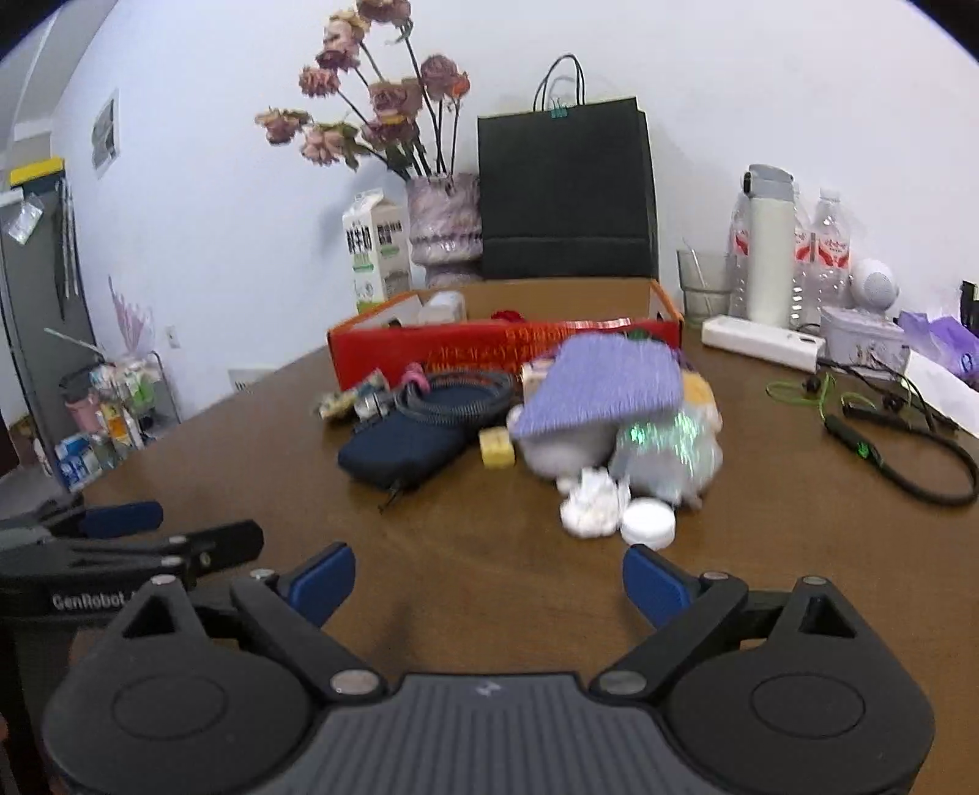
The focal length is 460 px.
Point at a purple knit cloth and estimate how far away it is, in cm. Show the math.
Position in the image: (603, 377)
Edge pixels: (538, 388), (678, 364)
Span in the image = sqrt((678 - 538)**2 + (388 - 364)**2) = 142 px
Physical span ~ 9.0 cm
Distance = focal length * physical span / span in the image = 460 * 9.0 / 142 = 29.2 cm
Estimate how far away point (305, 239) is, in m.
0.919
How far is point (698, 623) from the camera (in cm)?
7.0
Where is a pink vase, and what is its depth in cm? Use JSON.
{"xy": [443, 205], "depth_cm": 62.9}
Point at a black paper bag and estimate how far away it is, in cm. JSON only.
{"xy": [566, 178], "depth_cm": 55.0}
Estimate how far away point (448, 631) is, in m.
0.189
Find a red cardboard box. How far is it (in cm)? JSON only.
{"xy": [558, 307], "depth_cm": 57.4}
